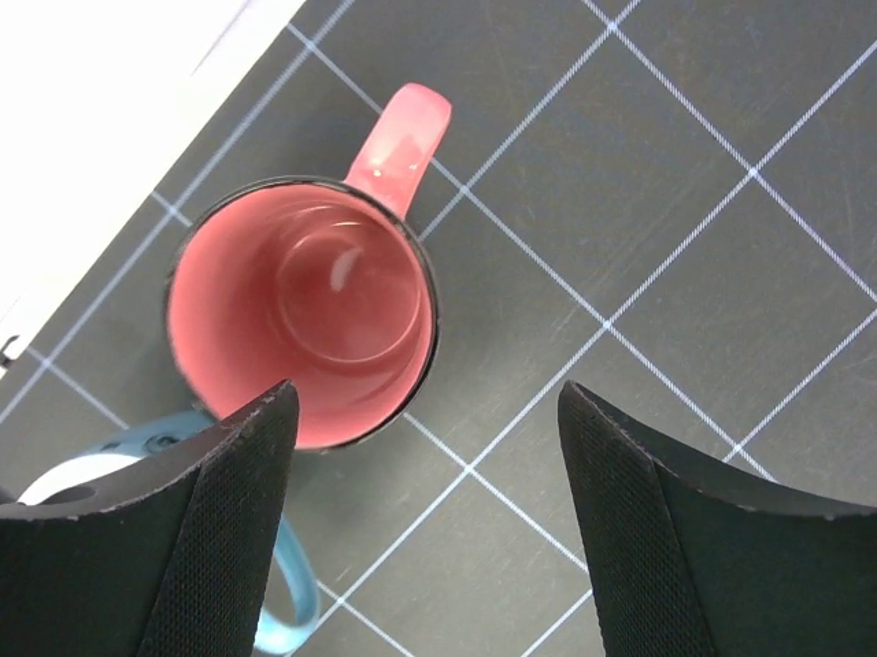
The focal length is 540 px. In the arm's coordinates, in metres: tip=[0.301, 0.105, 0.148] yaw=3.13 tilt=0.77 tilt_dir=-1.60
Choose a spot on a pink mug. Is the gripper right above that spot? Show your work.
Pink mug: pixel (303, 281)
Going straight down, the gripper lands at: (426, 380)
Error right in the picture ≈ -0.062 m
Error up in the picture ≈ 0.030 m
Picture right, in the arm's axes = (cos(yaw), sin(yaw)) = (cos(3.13), sin(3.13)) = (-1.000, 0.012)
Picture up, in the arm's axes = (-sin(yaw), cos(yaw)) = (-0.012, -1.000)
Move = error right × picture right + error up × picture up = -0.062 × (-1.000, 0.012) + 0.030 × (-0.012, -1.000) = (0.062, -0.031) m
Goal = tip + move = (0.301, 0.105) + (0.062, -0.031) = (0.363, 0.074) m
Length of the move = √(0.062² + (-0.031)²) = 0.069 m
Lined up (within 0.02 m)? 0.069 ≥ 0.02, so no
